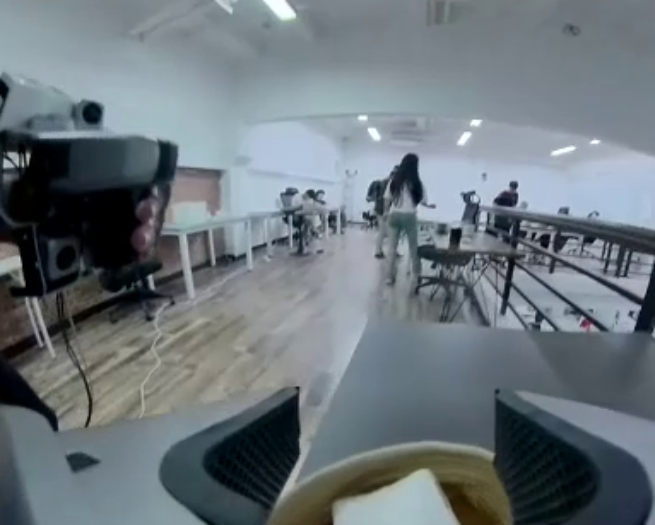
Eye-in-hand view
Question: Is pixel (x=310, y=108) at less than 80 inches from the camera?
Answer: No.

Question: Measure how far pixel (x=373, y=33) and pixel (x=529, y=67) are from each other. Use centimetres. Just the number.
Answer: 213.1

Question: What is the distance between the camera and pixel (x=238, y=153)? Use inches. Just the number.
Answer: 161.9

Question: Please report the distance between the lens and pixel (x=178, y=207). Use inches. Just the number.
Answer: 115.2

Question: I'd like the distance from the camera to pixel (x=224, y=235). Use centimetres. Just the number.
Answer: 445.0

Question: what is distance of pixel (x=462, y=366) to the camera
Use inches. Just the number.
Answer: 16.5

